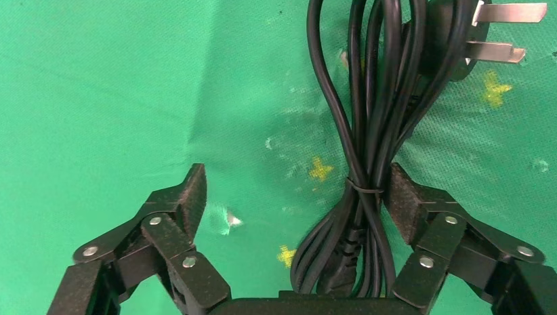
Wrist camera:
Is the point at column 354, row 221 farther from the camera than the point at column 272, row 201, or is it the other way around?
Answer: The point at column 272, row 201
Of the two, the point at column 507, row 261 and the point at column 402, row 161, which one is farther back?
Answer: The point at column 402, row 161
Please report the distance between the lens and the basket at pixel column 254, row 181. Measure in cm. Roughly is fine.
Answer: This photo doesn't show any basket.
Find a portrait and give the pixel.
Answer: The camera can't see the portrait from here.
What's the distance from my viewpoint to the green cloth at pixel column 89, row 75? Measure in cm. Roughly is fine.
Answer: 20 cm
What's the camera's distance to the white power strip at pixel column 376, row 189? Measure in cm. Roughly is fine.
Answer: No white power strip in view, so I can't say.
